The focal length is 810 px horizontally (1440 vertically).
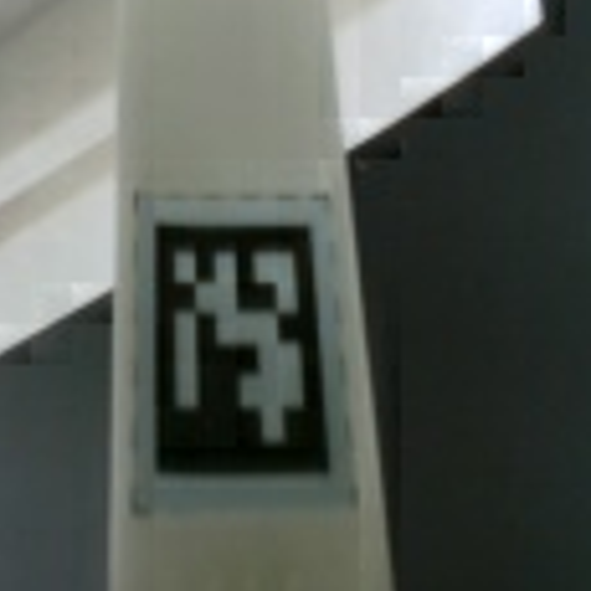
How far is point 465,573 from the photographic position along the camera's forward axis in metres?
0.33

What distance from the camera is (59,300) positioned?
0.19 m

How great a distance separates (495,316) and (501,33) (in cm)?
9.9

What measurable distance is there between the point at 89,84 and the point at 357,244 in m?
0.09

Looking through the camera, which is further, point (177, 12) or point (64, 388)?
point (64, 388)

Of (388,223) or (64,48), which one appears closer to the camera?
(64,48)

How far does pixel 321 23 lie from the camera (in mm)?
96

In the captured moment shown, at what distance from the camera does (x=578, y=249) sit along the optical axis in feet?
0.80

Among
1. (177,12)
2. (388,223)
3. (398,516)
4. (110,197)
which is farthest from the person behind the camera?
(398,516)

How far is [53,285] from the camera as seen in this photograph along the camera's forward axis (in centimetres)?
18.8

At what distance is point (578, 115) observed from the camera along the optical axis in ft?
0.72

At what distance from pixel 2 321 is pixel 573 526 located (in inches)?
8.62

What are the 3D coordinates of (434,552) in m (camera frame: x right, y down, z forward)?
(0.053, 0.056, 0.321)

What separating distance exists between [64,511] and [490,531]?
159 millimetres

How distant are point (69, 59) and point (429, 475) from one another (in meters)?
0.17

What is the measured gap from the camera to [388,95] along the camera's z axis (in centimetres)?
16.8

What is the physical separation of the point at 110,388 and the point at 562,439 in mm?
153

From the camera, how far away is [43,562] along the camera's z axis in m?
0.31

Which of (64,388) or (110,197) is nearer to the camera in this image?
(110,197)

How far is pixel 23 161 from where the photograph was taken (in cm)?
17.2

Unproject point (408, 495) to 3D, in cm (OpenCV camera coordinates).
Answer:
(4.0, 4.1, 30.1)

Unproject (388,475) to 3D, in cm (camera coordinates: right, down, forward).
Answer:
(3.2, 3.6, 29.3)

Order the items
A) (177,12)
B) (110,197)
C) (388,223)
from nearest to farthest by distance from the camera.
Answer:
1. (177,12)
2. (110,197)
3. (388,223)
